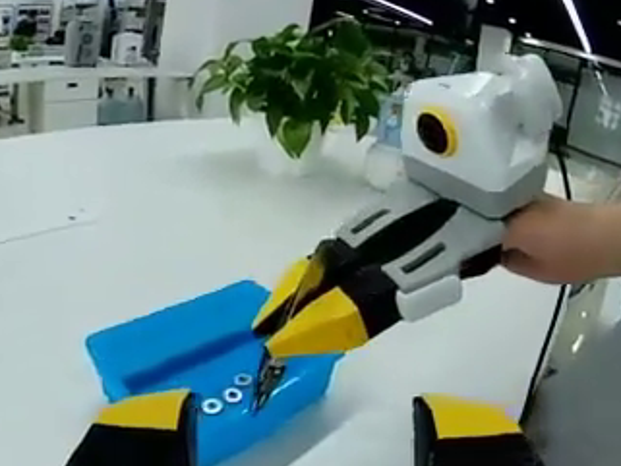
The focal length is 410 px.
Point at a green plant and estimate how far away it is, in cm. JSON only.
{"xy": [312, 78], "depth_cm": 70.8}
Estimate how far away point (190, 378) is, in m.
0.30
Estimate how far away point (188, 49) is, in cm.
293.8
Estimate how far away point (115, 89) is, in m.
3.58
